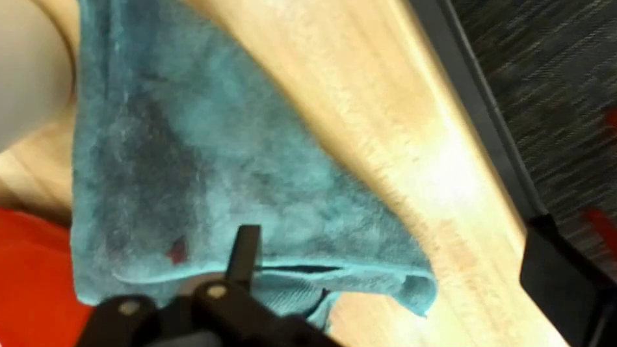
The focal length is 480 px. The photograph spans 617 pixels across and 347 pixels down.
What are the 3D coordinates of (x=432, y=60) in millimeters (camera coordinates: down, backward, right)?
(-56, -239, 61)

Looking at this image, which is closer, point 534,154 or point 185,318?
point 185,318

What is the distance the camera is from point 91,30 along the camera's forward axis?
209 millimetres

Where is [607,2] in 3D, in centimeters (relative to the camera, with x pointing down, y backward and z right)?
(-36.0, -102.7, 63.2)

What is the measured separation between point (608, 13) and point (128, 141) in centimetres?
113.6

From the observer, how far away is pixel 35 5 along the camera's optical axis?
0.855ft

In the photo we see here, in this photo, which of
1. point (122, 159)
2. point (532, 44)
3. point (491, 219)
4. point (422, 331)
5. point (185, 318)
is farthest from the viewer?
point (532, 44)

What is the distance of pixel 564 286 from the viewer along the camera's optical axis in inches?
5.30

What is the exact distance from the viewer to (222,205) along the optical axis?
24.8 centimetres

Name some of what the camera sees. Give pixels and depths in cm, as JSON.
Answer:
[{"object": "blue towel", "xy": [253, 166], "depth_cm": 24.5}]

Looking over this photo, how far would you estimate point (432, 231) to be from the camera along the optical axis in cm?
26.7

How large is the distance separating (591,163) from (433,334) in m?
1.074

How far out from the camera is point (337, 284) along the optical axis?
0.841 feet

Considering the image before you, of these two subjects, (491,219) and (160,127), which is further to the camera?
(491,219)

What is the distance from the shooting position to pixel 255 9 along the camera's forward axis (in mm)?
237

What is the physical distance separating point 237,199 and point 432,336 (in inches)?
6.20

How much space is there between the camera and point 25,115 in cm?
24.3

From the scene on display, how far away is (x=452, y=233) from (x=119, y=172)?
0.583ft
